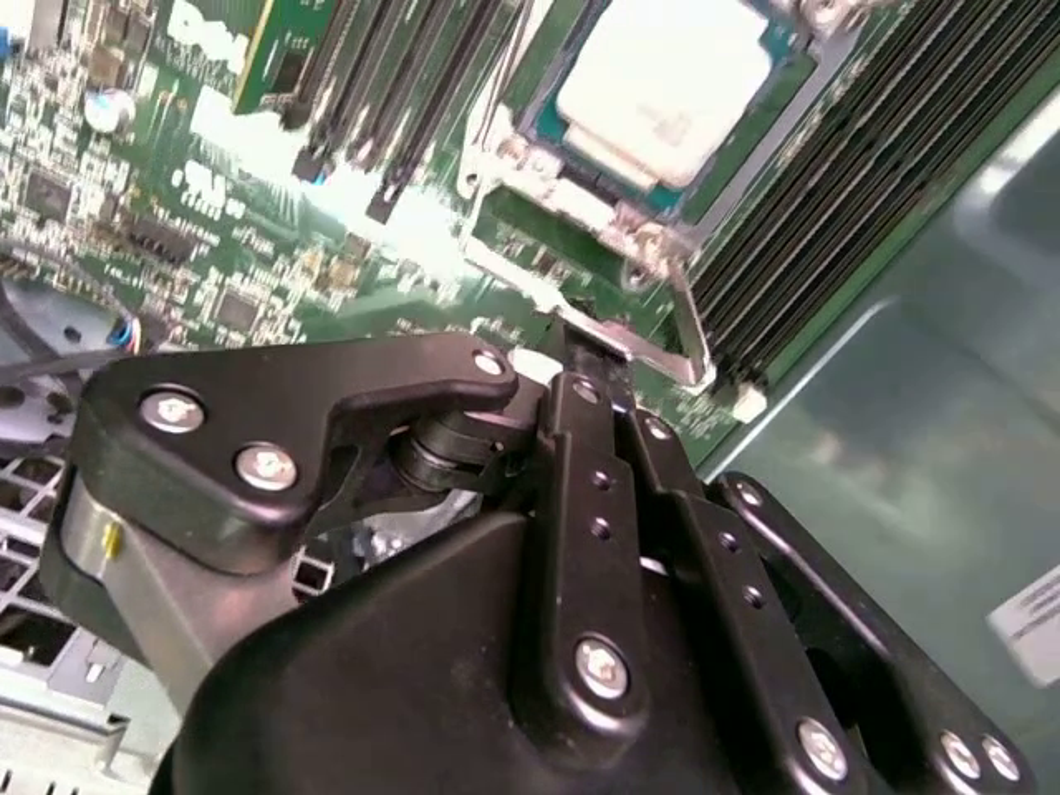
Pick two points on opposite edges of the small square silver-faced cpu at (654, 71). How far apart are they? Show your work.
True size ≈ 4.3 cm
Endpoints: (592, 34), (736, 121)
Size in pixels = √((736 − 592)² + (121 − 34)²) = 168 px
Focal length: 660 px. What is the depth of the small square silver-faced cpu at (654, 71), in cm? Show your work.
Distance from the camera = focal length × true size ÷ size in pixels = 660 × 4.3 ÷ 168 = 16.9 cm
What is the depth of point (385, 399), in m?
0.093
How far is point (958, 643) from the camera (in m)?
0.132
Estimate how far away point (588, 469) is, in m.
0.095
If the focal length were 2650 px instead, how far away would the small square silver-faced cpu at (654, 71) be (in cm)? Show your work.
Distance from the camera = focal length × true size ÷ size in pixels = 2650 × 4.3 ÷ 168 = 67.8 cm
